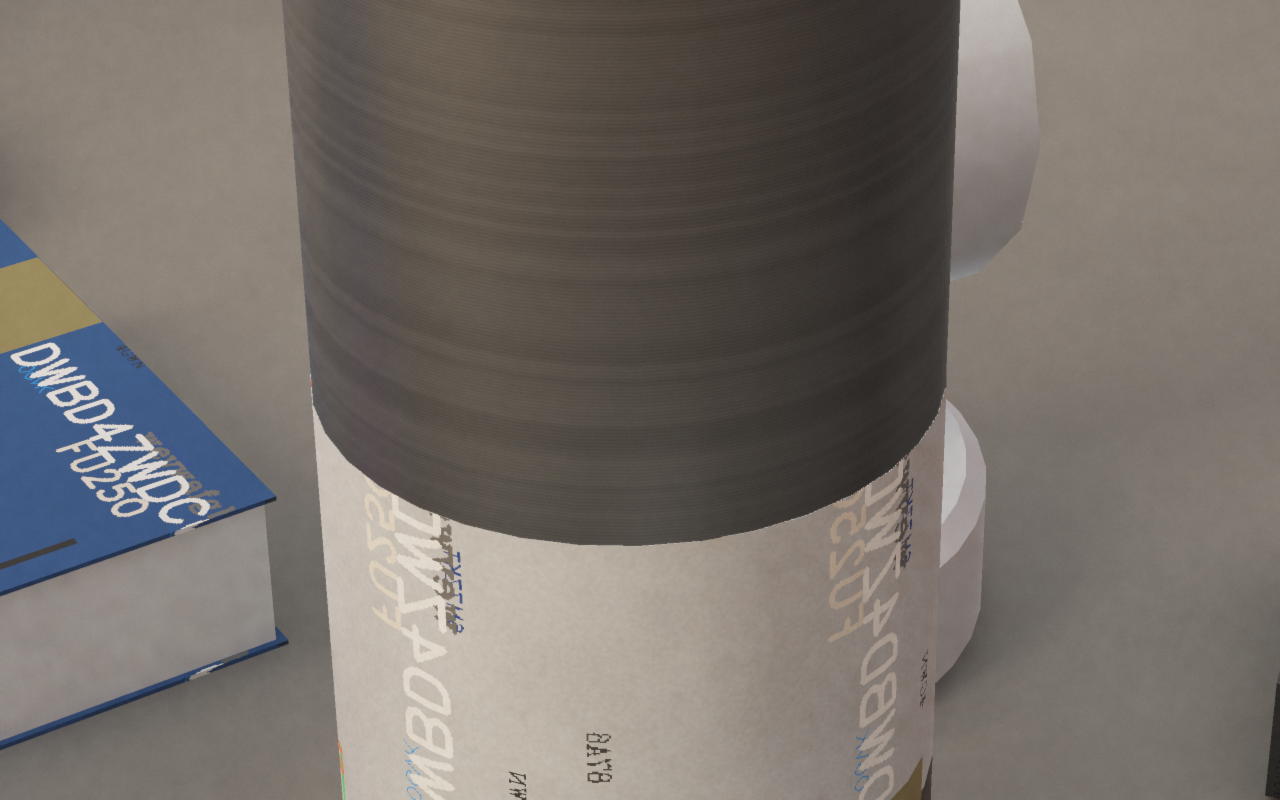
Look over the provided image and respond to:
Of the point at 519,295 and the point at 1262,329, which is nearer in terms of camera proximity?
the point at 519,295

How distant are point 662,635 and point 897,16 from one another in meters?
0.09

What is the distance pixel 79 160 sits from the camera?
2.827 feet

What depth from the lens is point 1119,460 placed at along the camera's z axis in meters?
0.74

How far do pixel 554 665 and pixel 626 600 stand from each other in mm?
15

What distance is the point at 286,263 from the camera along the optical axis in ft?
2.68

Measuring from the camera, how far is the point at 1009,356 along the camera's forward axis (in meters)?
0.78

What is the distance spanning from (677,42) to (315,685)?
296 mm

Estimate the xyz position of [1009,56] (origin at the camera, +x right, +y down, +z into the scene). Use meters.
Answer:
(0.066, -0.061, 0.619)

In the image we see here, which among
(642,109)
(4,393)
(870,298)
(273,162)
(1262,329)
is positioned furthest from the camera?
(273,162)

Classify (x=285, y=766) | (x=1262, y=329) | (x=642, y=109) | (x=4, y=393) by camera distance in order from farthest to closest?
1. (x=1262, y=329)
2. (x=4, y=393)
3. (x=285, y=766)
4. (x=642, y=109)

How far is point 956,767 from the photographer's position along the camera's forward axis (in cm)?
65.2

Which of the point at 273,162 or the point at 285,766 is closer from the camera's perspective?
the point at 285,766

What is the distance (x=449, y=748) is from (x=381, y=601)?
0.073 ft

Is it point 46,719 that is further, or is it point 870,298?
point 46,719

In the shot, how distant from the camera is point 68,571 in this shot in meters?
0.65

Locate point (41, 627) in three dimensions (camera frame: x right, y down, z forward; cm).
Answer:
(-11.3, 4.3, 65.5)

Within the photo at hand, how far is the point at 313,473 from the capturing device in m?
0.74

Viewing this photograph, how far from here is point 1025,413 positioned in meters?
0.76

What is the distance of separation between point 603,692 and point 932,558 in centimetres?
5.4

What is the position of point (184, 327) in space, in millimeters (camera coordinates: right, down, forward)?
(-104, -17, 793)

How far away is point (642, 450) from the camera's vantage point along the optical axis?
0.44 meters

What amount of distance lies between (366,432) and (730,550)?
0.05 metres
